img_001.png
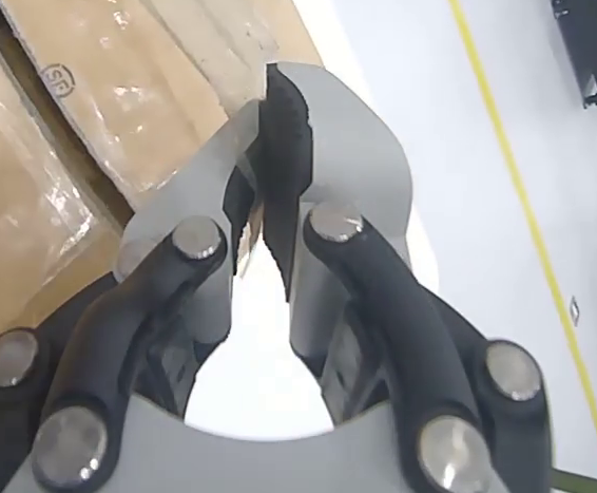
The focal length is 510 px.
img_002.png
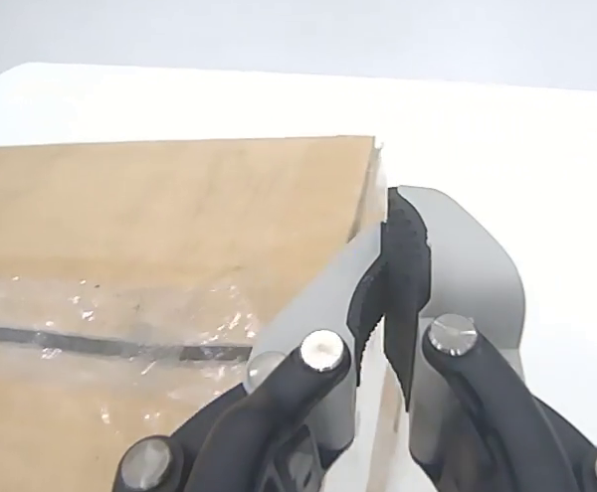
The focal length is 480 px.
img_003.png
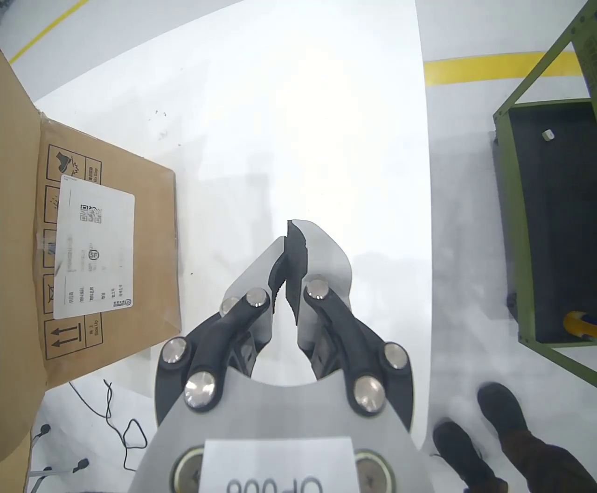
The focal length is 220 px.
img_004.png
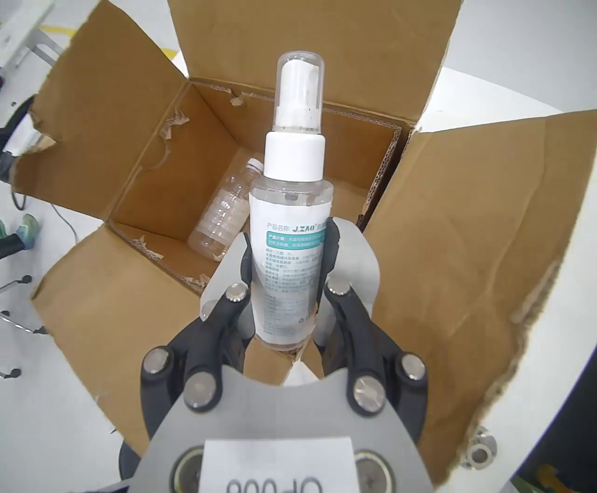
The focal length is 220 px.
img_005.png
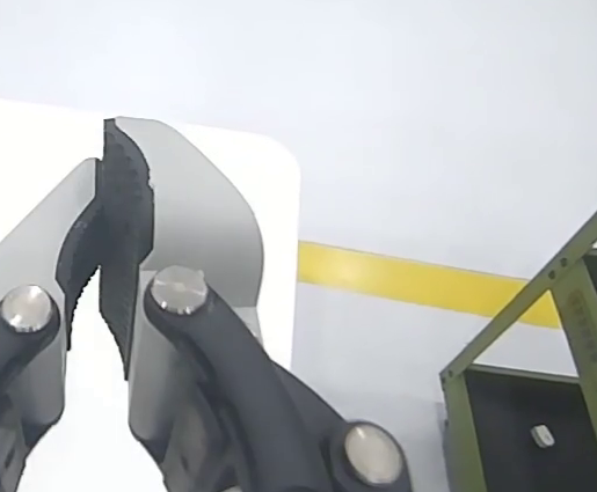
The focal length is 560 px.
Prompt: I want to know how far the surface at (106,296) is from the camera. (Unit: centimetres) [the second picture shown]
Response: 23 centimetres

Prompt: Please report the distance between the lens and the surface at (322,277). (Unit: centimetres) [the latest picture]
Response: 122 centimetres

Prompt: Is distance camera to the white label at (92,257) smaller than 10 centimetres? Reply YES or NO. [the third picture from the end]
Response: NO

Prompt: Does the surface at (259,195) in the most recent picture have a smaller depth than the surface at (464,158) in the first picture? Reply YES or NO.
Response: YES

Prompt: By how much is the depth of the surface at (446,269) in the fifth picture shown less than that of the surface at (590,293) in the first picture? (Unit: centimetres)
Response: 178 centimetres

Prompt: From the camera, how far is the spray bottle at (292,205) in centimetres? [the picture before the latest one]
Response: 9 centimetres

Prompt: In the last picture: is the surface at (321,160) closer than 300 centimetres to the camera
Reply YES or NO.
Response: YES

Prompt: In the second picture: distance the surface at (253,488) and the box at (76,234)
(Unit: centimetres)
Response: 22 centimetres

